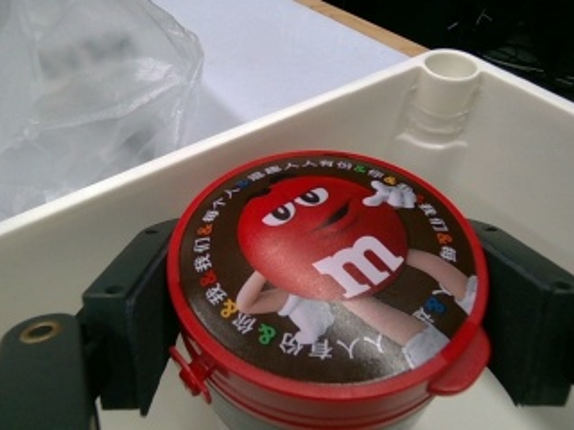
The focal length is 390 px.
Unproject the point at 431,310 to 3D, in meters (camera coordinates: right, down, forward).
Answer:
(0.022, 0.014, 0.058)

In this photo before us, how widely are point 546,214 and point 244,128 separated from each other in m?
0.097

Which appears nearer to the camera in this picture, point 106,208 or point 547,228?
point 106,208

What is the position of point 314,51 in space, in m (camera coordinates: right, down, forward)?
(0.021, -0.127, 0.300)

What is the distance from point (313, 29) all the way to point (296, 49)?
0.038 m

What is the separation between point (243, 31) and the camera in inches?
12.73

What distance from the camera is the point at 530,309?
0.212 ft

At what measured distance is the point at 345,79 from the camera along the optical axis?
272mm

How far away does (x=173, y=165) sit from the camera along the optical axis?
0.314 feet

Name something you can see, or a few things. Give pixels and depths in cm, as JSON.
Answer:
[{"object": "tray", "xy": [530, 169], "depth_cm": 12.2}]

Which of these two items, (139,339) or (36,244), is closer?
(139,339)

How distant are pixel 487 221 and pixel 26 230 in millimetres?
141

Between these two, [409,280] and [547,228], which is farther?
[547,228]

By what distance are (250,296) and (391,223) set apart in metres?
0.029

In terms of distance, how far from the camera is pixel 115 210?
0.093 metres

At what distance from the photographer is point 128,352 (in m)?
0.060

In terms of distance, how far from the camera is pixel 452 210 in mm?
75

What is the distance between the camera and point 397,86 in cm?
12.5
